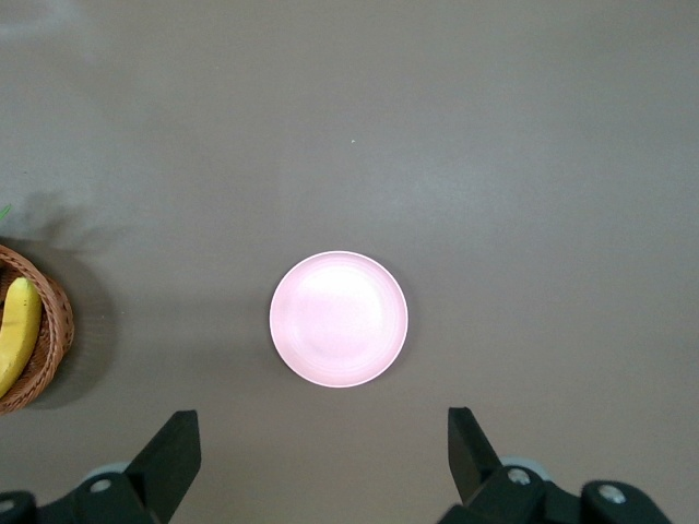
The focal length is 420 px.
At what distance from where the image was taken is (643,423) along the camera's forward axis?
0.63 meters

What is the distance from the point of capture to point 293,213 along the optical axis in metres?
0.62

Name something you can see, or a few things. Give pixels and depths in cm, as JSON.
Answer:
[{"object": "pink plate", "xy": [340, 319], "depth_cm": 61.7}, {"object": "banana", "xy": [16, 333], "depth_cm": 57.4}]

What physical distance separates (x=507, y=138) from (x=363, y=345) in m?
0.36

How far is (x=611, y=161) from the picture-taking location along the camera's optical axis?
60.4 centimetres

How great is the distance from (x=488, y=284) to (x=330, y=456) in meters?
0.35

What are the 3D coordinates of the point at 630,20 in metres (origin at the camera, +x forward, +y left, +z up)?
(0.592, -0.393, 0.344)

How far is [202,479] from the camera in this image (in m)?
0.65

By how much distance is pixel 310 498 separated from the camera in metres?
0.64

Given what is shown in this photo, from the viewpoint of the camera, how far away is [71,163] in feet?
2.02

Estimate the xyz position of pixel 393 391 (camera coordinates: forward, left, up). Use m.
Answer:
(0.631, -0.062, -0.191)

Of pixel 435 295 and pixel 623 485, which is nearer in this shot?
pixel 623 485

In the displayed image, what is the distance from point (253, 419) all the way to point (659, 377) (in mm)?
610

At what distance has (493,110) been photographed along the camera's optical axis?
603 mm

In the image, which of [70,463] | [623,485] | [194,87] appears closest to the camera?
[623,485]

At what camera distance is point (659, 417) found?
628 millimetres

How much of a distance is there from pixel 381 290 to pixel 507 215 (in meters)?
0.21
